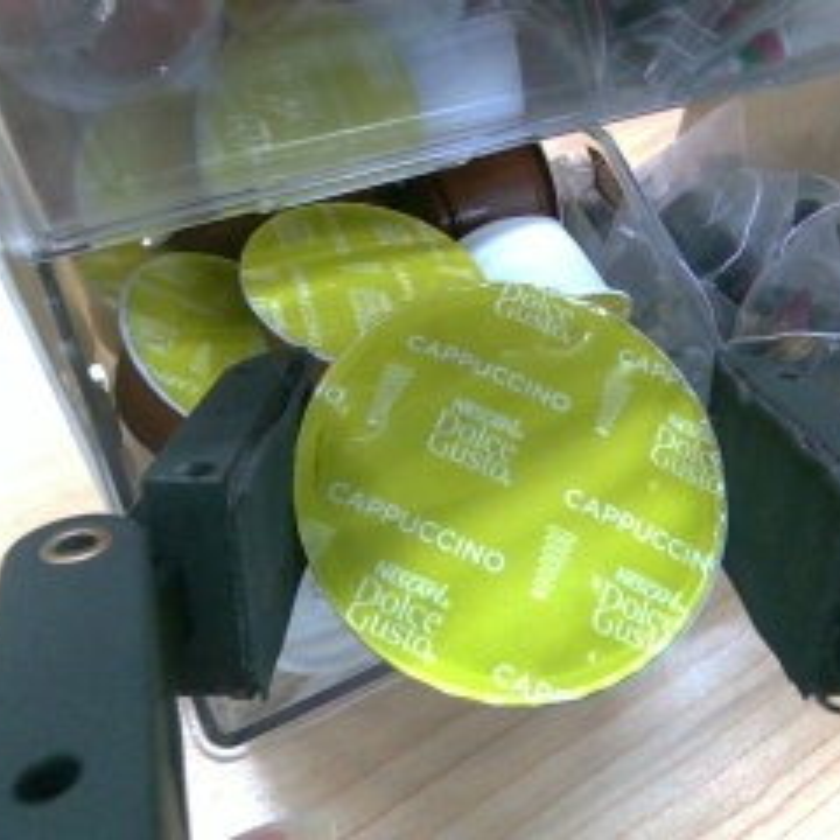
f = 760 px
width of the green-lidded cappuccino capsule @ (x=509, y=481): 1.9 inches.
